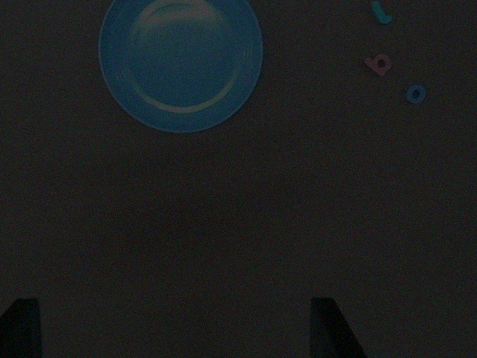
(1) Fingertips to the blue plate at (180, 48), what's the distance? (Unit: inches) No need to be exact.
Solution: Straight-line range from the fingertips to the blue plate at (180, 48): 17 in.
